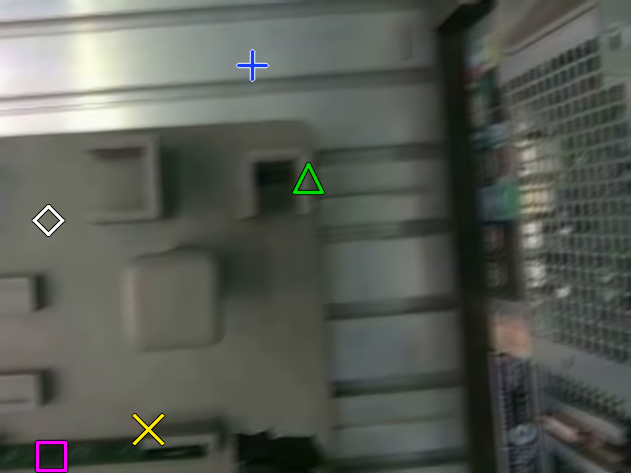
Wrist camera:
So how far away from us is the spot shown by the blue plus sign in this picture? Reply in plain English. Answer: The camera depth at the spot shown by the blue plus sign is 357 millimetres.
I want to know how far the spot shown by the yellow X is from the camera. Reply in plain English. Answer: In this image, the depth of the spot shown by the yellow X is roughly 338 millimetres.
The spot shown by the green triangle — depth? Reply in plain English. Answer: The spot shown by the green triangle sits 317 millimetres from the camera.
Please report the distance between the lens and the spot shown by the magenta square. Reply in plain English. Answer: The estimated depth of the spot shown by the magenta square from the camera is 327 millimetres.
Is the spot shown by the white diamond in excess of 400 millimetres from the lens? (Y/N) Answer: N.
